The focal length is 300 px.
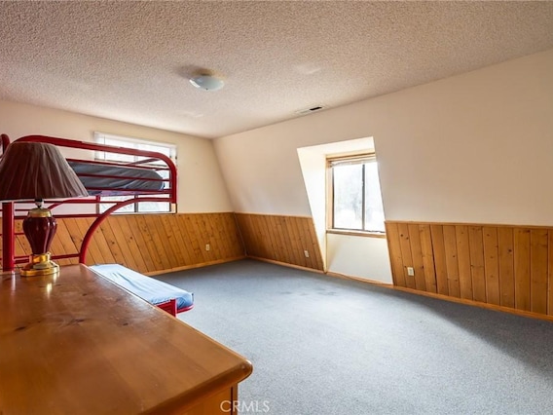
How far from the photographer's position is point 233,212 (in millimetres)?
5742

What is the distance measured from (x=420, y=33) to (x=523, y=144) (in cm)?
139

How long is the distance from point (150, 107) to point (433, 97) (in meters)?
2.95

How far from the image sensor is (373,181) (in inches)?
168

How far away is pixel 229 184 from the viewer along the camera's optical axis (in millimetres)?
5476

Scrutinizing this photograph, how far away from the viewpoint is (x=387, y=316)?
2984 millimetres

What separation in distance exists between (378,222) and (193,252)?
3.05m

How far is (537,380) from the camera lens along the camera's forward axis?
190 centimetres

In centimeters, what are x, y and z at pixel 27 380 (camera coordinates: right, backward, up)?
(-46, -54, -32)

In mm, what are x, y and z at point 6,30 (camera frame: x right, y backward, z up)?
(-1702, -1855, 1113)

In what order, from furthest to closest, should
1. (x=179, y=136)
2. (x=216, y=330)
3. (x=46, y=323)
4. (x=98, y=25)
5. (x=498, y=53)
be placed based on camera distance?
(x=179, y=136) > (x=216, y=330) > (x=498, y=53) > (x=98, y=25) > (x=46, y=323)

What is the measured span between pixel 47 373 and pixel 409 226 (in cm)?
358

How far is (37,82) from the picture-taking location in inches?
106

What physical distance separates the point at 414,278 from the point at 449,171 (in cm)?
142

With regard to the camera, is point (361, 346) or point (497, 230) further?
point (497, 230)

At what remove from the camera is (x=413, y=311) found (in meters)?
3.10

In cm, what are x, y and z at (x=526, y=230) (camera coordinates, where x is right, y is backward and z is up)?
(229, -275, -21)

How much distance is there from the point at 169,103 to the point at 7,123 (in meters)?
1.84

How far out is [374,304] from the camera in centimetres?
332

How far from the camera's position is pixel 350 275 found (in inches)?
176

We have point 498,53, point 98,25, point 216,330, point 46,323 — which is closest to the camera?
point 46,323

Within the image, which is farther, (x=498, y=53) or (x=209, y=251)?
(x=209, y=251)
